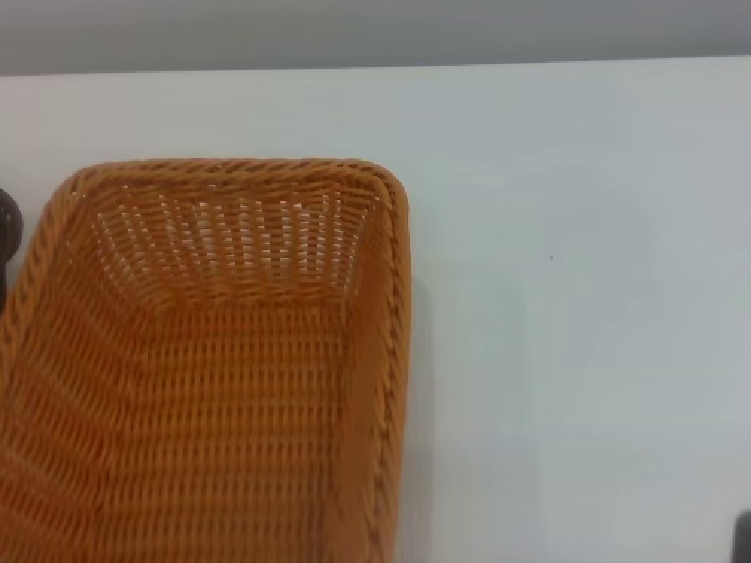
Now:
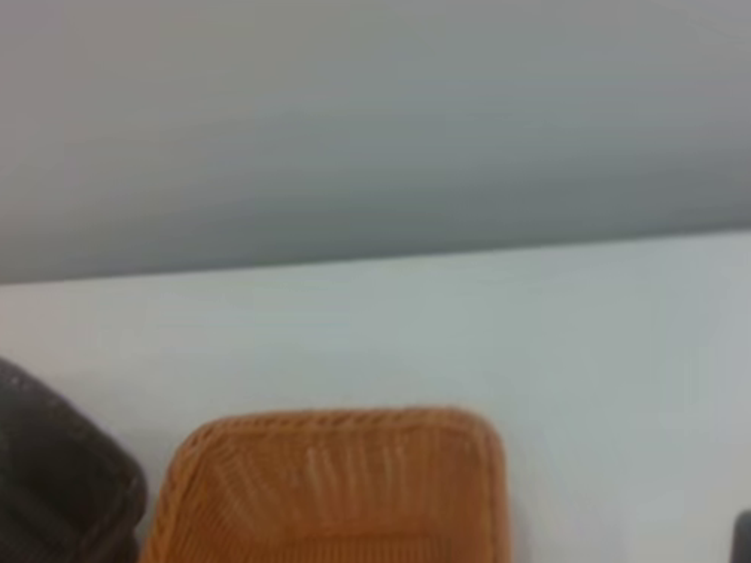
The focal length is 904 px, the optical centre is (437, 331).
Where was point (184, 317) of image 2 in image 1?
[67, 103]
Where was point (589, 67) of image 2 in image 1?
out of view
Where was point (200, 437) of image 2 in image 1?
[81, 178]
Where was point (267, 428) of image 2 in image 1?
[156, 172]
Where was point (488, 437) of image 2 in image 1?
[392, 185]
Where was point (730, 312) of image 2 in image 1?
[635, 115]
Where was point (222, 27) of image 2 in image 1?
out of view
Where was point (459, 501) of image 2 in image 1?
[359, 259]
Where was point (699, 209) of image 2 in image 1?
[608, 37]
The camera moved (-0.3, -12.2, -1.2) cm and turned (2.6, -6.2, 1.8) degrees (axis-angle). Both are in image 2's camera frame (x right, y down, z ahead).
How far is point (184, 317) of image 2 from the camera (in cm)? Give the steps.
In image 1: (67, 103)
Lens distortion: small
Corrected for the turn = (67, 103) rotated by (-2.6, 6.2, -1.8) degrees = (174, 163)
Parallax in y = 163 − 317 = -154 px
Pixels from centre = 163 − 331 = -168 px
Depth = (focal length × move down − pixels from centre × move ahead) / parallax = (904 × (-12.2) − (-168) × (-1.2)) / (-154) = (-11028.8 − 201.6) / (-154) = -11230.4 / (-154) = 72.9 cm
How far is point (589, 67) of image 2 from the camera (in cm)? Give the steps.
In image 1: out of view, so can't triangulate
Depth by eye ≈ 70.5 cm
